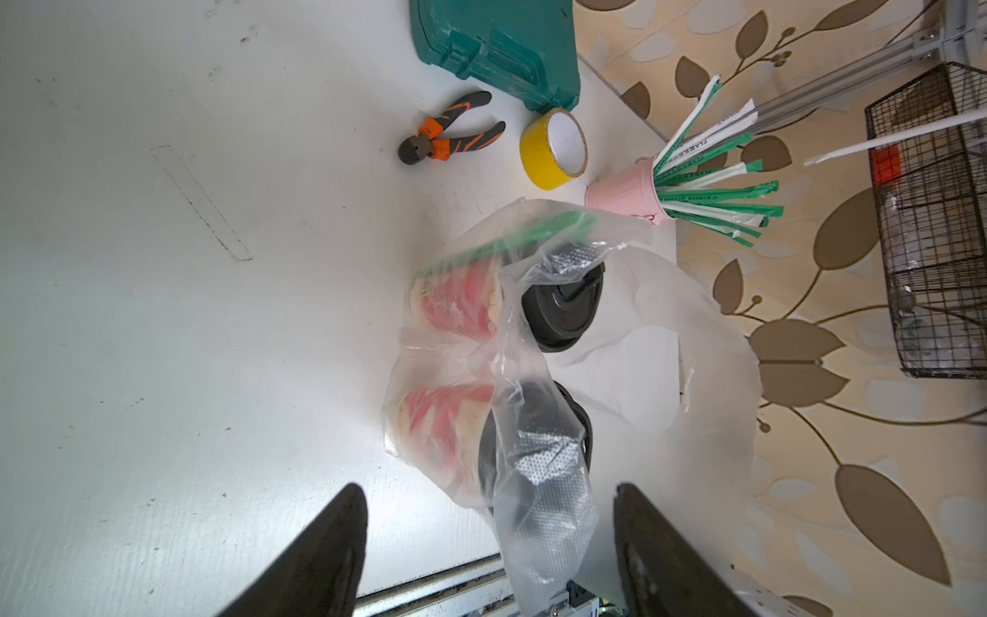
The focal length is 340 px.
TCP correction for the pliers near (x=423, y=144): left by 2.8 inches and up by 2.6 inches
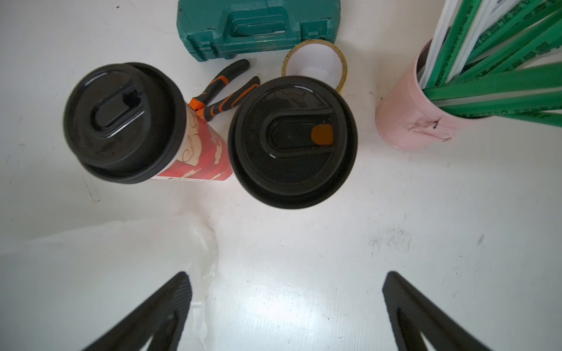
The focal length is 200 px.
TCP correction for the green straw near (x=443, y=66): right by 6.4 inches and up by 3.5 inches
